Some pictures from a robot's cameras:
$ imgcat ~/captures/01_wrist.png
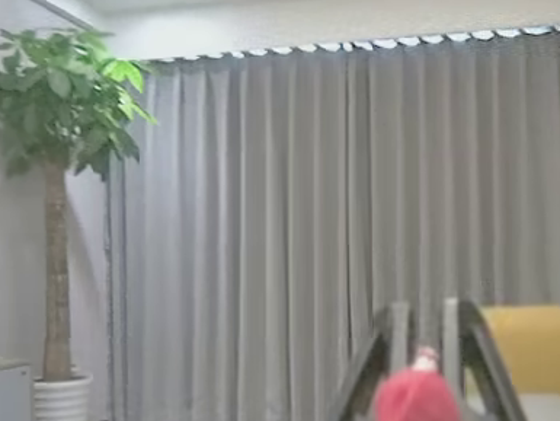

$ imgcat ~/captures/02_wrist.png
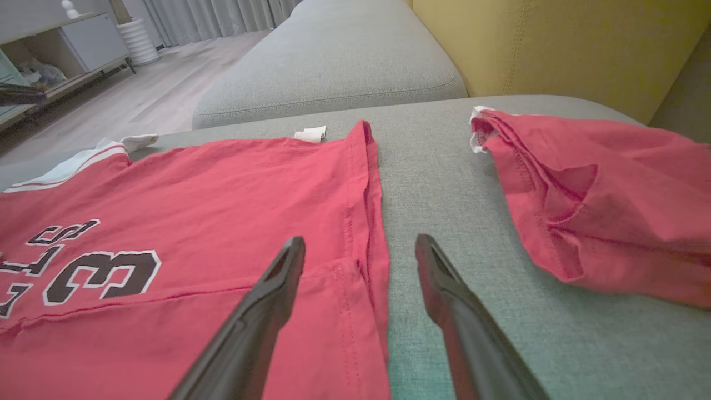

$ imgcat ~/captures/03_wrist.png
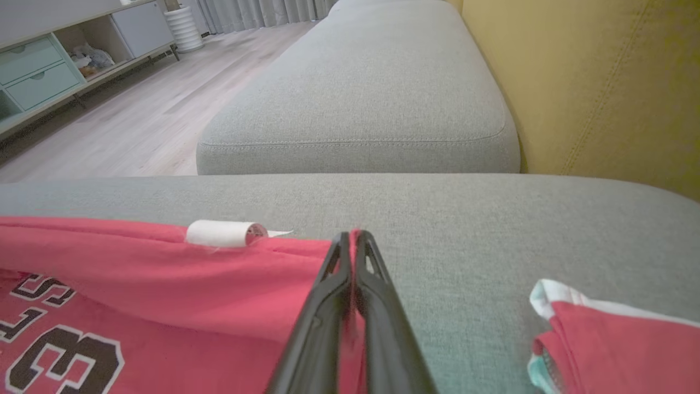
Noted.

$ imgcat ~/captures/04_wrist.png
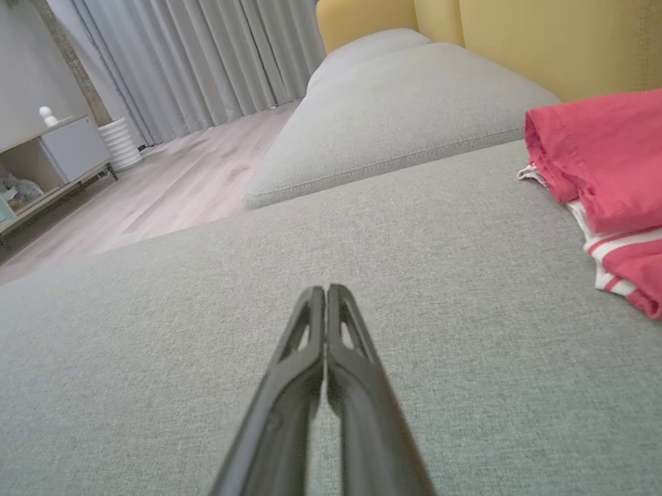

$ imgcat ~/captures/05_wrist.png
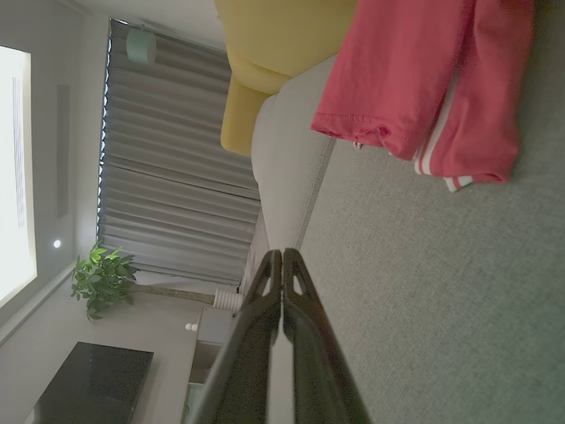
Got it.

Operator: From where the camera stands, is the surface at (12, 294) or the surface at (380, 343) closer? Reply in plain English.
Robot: I'd say the surface at (380, 343).
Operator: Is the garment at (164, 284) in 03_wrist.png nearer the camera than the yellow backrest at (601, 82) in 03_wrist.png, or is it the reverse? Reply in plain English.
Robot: The garment is nearer.
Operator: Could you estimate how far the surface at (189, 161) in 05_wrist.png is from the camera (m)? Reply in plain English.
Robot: About 3.56 meters.
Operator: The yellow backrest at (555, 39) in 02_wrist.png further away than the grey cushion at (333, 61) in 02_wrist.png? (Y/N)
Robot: N
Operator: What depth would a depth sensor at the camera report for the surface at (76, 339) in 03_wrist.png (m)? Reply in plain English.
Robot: 0.16 meters, roughly.
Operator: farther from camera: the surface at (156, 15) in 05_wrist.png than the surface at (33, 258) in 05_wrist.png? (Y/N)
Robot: N
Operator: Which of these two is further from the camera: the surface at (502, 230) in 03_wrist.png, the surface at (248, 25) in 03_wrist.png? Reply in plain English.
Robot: The surface at (248, 25) in 03_wrist.png sits farther back.
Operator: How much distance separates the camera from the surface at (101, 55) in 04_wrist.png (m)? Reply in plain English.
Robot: The surface at (101, 55) in 04_wrist.png sits about 3.52 meters away.
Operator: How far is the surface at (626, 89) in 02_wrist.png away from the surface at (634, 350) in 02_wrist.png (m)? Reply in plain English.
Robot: About 0.49 meters, straight-line.
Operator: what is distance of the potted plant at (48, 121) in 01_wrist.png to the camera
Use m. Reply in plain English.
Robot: The depth is 3.32 meters.
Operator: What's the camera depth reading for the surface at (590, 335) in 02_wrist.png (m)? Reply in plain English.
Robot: The depth is 0.13 meters.
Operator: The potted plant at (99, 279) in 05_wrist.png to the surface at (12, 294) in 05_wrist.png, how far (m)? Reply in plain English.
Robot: Best guess: 0.75 meters.
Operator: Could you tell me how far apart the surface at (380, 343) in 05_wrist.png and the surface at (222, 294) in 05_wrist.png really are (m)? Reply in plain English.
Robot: Best guess: 3.50 meters.
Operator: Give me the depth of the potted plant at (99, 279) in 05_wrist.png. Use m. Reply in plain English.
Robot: I'd say 2.98 meters.
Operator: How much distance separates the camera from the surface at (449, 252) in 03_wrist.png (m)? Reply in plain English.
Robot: Estimated at 0.19 meters.
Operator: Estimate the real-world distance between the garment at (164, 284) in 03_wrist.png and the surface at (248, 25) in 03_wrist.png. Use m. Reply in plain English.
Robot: Around 3.80 meters.
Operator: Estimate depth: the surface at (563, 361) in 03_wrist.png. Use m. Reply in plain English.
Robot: 0.10 meters from the camera.
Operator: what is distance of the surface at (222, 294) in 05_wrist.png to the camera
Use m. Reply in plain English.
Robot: 3.47 meters.
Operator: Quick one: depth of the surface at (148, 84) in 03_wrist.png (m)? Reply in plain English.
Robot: Maybe 2.02 meters.
